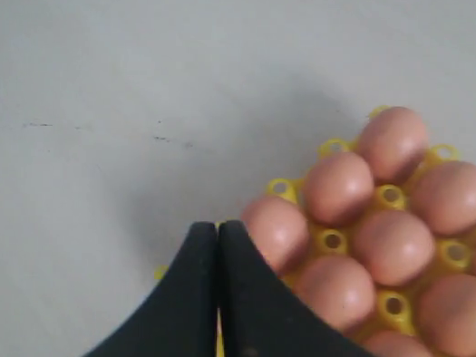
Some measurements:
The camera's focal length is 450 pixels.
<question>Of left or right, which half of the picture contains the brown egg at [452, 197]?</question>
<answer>Right</answer>
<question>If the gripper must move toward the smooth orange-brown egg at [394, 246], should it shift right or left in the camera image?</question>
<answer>Right</answer>
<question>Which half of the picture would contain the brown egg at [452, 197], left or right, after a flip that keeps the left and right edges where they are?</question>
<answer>Right</answer>
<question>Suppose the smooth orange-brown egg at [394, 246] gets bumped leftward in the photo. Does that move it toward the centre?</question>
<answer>Yes</answer>
